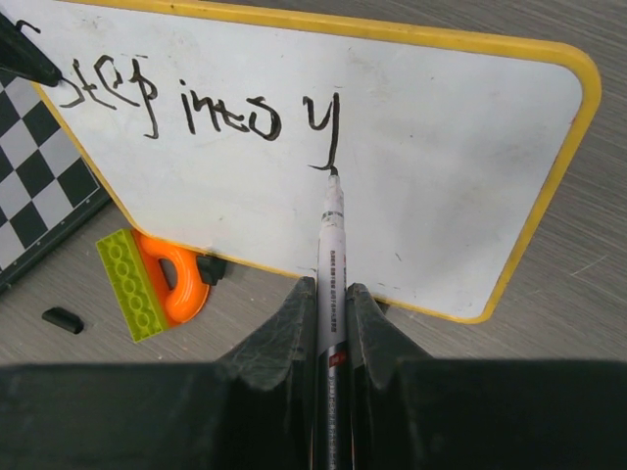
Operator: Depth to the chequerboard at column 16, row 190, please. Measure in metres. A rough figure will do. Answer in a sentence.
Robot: In camera coordinates, the chequerboard at column 16, row 190 has a depth of 0.41 metres.
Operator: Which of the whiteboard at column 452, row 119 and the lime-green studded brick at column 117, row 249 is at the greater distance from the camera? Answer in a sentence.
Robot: Looking at the whiteboard at column 452, row 119 and the lime-green studded brick at column 117, row 249, the one further back is the lime-green studded brick.
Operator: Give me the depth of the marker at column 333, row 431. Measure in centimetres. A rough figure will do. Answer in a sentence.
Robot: From the viewpoint of this photo, the marker at column 333, row 431 is 9 centimetres away.
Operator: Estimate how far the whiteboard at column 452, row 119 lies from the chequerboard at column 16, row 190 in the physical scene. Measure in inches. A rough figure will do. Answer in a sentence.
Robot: Going straight from the chequerboard at column 16, row 190 to the whiteboard at column 452, row 119 covers 17 inches.
